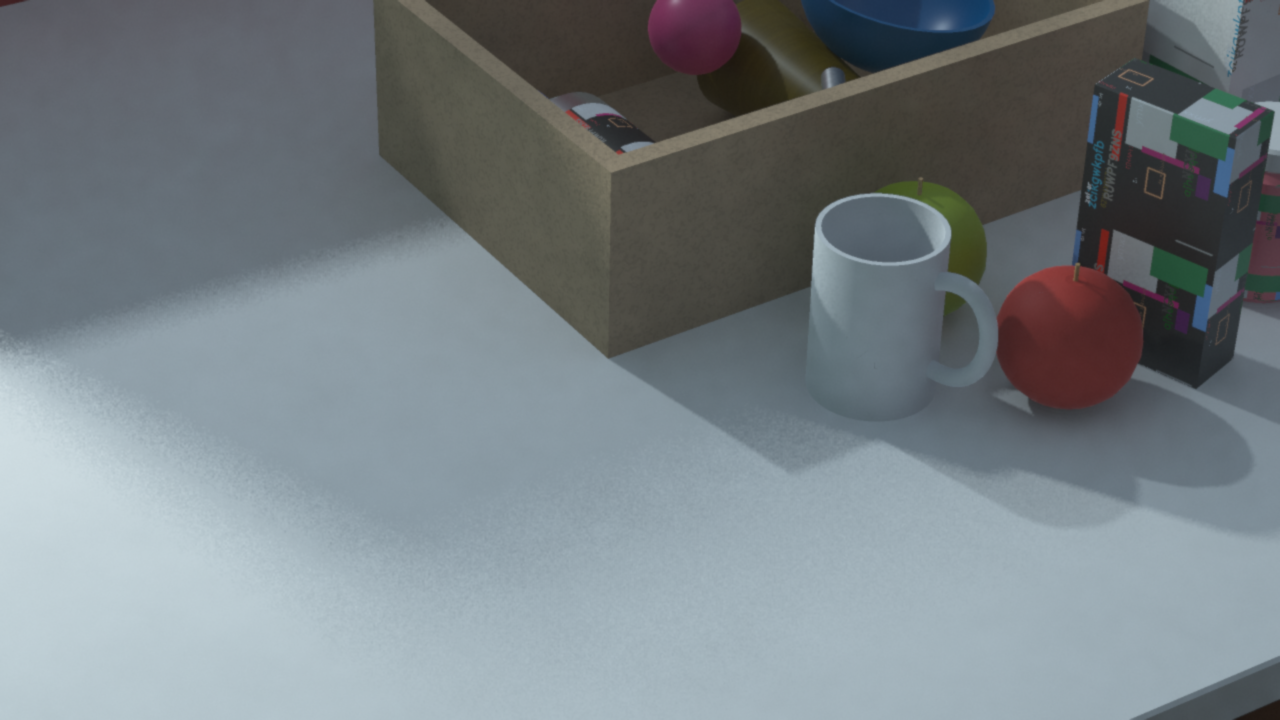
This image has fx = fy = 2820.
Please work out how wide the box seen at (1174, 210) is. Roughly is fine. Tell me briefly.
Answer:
Approximately 9 centimetres.
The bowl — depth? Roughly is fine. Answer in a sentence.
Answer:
It's about 167 centimetres away.
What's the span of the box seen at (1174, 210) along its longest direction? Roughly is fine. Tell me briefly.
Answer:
Roughly 16 centimetres at its longest.
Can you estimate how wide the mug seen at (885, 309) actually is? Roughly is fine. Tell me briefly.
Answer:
Around 10 centimetres, I'd say.
